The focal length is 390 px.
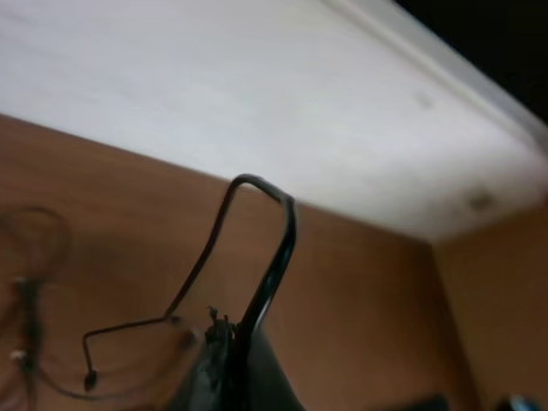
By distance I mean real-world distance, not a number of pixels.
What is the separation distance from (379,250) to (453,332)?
30.1 centimetres

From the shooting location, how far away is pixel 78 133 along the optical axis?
22.01 inches

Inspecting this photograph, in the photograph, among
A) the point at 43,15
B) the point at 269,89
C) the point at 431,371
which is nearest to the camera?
the point at 43,15

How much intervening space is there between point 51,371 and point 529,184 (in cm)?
97.5

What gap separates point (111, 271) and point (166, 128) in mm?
226

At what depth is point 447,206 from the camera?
0.947 m

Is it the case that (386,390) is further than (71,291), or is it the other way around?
(386,390)

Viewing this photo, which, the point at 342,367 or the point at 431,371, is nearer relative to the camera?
the point at 342,367

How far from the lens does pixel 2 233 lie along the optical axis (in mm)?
444

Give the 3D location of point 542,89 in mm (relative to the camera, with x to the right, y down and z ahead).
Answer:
(486, -211, 734)

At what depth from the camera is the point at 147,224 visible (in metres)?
0.580

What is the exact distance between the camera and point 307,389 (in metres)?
0.643

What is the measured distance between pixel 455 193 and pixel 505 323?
1.153ft

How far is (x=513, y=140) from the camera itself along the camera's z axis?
72.8 centimetres

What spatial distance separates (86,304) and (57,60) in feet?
1.000

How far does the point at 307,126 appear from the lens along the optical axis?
61.6 cm

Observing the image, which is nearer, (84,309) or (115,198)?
(84,309)

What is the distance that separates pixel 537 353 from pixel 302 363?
0.589 metres

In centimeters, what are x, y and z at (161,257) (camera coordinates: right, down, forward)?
(-17.1, 7.9, 57.2)

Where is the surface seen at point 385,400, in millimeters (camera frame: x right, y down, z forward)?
(212, 375, 751)

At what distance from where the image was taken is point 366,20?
46.4 centimetres

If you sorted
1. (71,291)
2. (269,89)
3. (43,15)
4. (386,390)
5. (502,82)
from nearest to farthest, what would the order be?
(43,15) < (71,291) < (269,89) < (502,82) < (386,390)

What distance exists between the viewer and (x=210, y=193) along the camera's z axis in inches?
27.08
